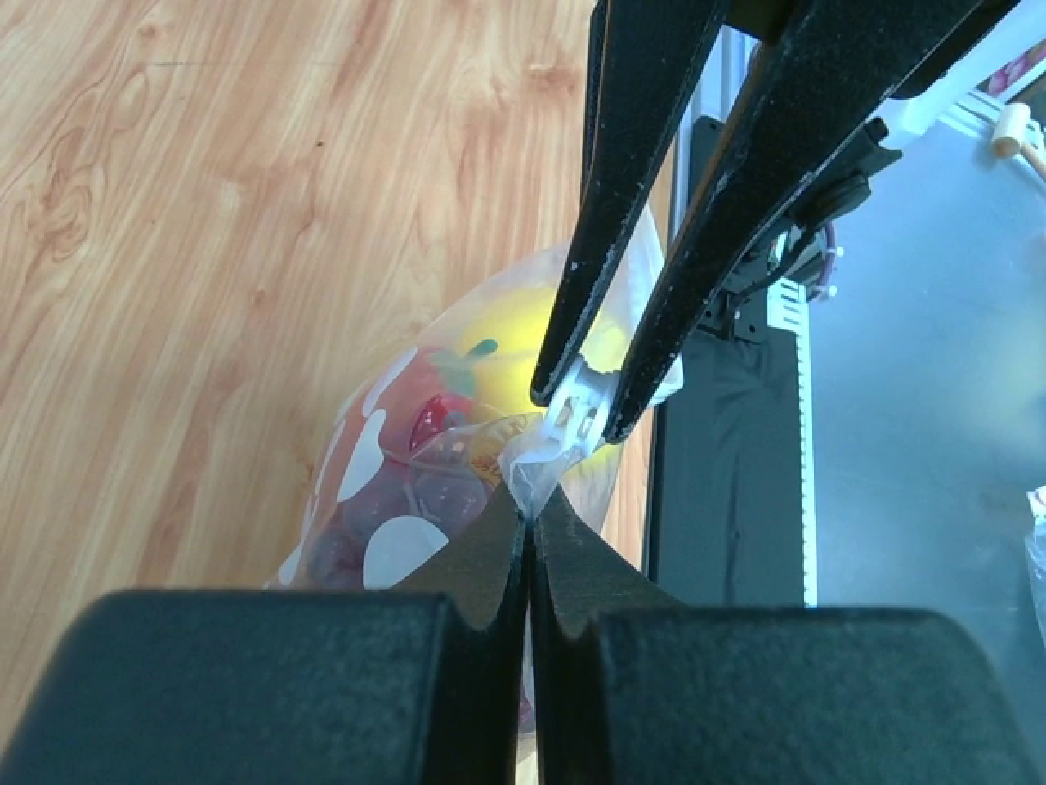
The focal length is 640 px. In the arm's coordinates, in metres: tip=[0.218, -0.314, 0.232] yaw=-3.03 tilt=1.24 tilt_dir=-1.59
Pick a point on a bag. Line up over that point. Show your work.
Bag: at (383, 507)
Spot straight below the gripper: (529, 485)
Error right in the image ≈ -0.031 m
Error up in the image ≈ -0.004 m
Image right, in the arm's axes = (cos(yaw), sin(yaw)) = (cos(-3.03), sin(-3.03)) = (-0.994, -0.111)
Image up, in the arm's axes = (-sin(yaw), cos(yaw)) = (0.111, -0.994)
Move = error right × image right + error up × image up = -0.031 × (-0.994, -0.111) + (-0.004) × (0.111, -0.994) = (0.030, 0.007) m
Target = tip + move = (0.218, -0.314) + (0.030, 0.007) = (0.248, -0.307) m
Distance to move = √(0.030² + 0.007²) = 0.031 m
Already lined up (within 0.02 m)? 0.031 ≥ 0.02, so no
